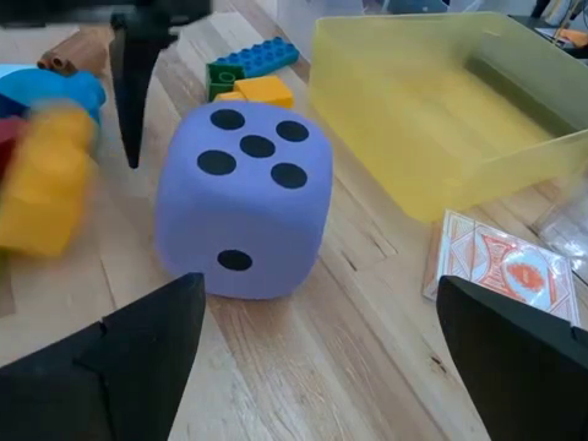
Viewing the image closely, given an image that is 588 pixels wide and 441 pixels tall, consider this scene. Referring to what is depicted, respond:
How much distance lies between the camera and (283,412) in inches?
7.45

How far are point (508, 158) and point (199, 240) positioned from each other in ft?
0.669

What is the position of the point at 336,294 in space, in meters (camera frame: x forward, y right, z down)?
(0.238, 0.025, 0.044)

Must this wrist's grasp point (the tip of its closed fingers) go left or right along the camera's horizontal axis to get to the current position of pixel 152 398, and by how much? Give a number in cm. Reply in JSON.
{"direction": "left", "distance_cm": 3.5}

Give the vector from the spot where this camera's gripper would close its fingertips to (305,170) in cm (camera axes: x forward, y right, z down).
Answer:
(7.5, -0.3, -4.2)

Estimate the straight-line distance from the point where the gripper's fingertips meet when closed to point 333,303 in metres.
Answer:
0.129

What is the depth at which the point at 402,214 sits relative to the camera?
0.967 ft

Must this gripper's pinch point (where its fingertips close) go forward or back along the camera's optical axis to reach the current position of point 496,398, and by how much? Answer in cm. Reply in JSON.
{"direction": "back", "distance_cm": 2.7}

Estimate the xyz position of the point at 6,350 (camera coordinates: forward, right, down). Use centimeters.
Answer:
(18.0, -13.3, 6.0)

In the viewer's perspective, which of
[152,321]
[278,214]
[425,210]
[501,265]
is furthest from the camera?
[425,210]

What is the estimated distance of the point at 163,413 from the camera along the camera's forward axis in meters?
0.081

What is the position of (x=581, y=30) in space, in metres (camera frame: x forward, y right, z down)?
(2.942, 2.101, -1.394)

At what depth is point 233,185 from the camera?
0.555ft

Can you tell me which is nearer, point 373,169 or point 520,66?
point 373,169

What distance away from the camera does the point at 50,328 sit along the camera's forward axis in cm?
19.0

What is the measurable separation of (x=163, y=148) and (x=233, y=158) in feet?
0.425

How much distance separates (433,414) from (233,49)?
36.0cm

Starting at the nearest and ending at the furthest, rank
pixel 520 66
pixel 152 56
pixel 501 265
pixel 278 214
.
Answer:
pixel 278 214 → pixel 152 56 → pixel 501 265 → pixel 520 66

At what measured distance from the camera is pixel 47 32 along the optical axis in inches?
13.86

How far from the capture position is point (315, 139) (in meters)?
0.201

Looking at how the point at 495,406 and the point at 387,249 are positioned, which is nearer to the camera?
the point at 495,406

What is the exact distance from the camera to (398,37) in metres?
0.385

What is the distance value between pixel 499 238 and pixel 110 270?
24.7cm

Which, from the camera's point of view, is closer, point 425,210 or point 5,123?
point 5,123

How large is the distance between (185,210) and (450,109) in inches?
13.22

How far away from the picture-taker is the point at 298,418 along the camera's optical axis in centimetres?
18.8

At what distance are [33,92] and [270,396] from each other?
234 mm
